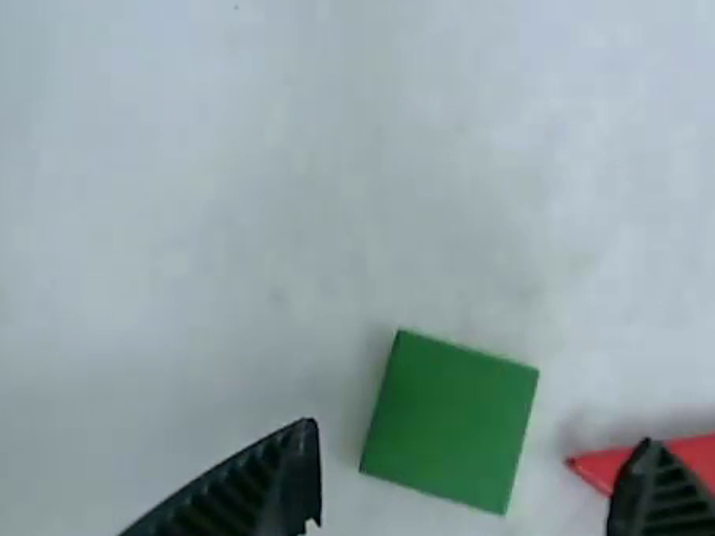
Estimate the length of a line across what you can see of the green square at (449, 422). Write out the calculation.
Physical size ≈ 3.6 cm
Opposite edges: (429, 495), (471, 349)
Size in pixels = √((471 − 429)² + (495 − 349)²) = 152 px
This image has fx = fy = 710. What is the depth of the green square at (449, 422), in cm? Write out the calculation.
Distance = focal length × physical size ÷ size in pixels = 710 × 3.6 ÷ 152 = 16.8 cm
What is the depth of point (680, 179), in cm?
18.4
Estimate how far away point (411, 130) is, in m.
0.186
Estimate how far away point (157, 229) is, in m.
0.185
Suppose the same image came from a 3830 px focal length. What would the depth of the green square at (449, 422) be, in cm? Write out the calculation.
Distance = focal length × physical size ÷ size in pixels = 3830 × 3.6 ÷ 152 = 90.7 cm
